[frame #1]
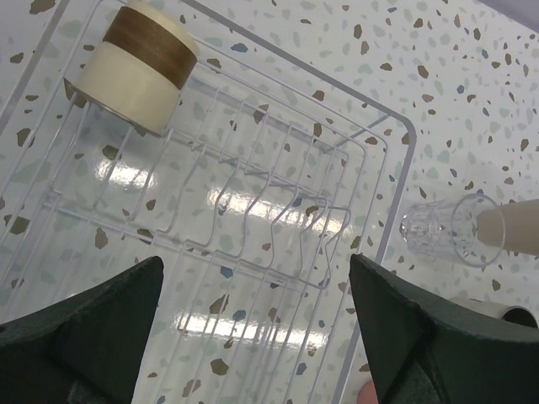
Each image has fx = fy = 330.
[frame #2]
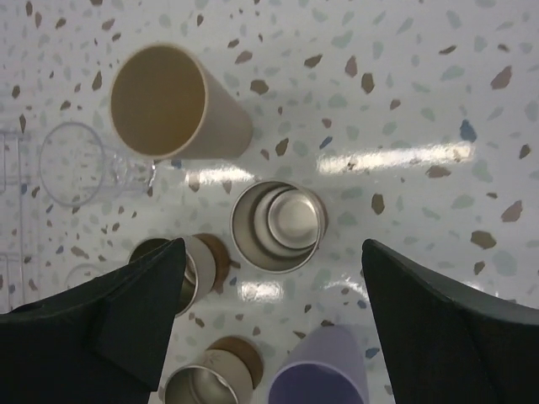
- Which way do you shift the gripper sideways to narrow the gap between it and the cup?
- Left.
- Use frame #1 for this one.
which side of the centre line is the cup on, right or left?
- Right.
